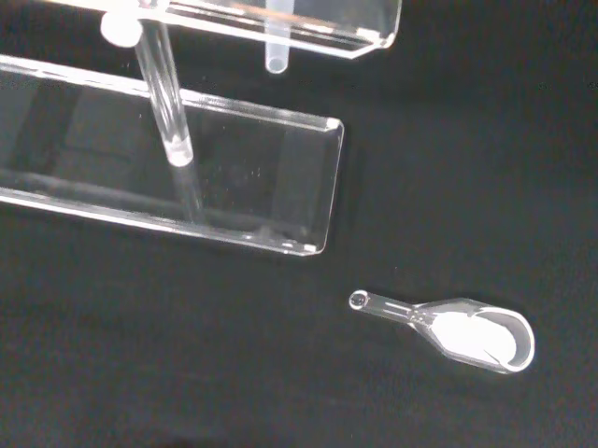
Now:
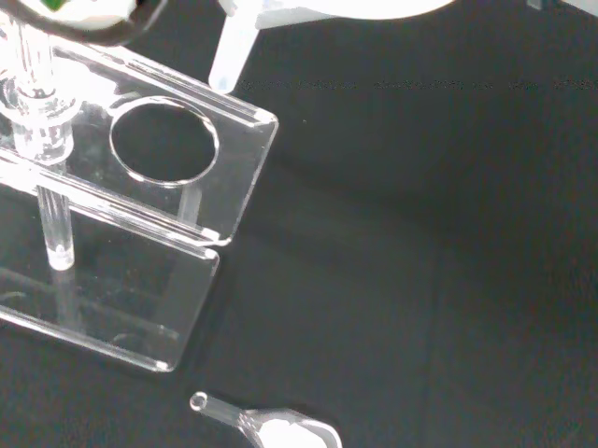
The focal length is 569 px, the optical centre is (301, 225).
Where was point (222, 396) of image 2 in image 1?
[382, 290]
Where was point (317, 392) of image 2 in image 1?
[487, 276]
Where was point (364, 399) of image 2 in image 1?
[545, 277]
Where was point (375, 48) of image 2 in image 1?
out of view
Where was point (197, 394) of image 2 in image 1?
[356, 292]
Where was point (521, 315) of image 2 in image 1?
out of view
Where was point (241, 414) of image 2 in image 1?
[409, 310]
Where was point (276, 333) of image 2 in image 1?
[427, 217]
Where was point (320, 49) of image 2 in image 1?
out of view
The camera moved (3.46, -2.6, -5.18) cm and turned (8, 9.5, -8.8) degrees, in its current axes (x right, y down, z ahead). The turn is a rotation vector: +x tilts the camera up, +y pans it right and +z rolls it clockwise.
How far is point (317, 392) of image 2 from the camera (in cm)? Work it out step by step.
In image 1: (487, 276)
Lens distortion: small
Without the rotation = (487, 276) rotated by (-8, -9.5, 8.8) degrees = (375, 375)
Shift in x = 375 − 317 = 58 px
Pixels from centre = 375 − 301 = 74 px
Depth = (focal length × move right − pixels from centre × move ahead) ÷ shift = (569 × 3.46 − 74 × (-5.18)) ÷ 58 = (1968.74 − (-383.32)) ÷ 58 = 2352.06 ÷ 58 = 40.6 cm
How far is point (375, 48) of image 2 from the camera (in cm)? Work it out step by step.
In image 1: out of view, so can't triangulate
Depth ≈ 59.8 cm
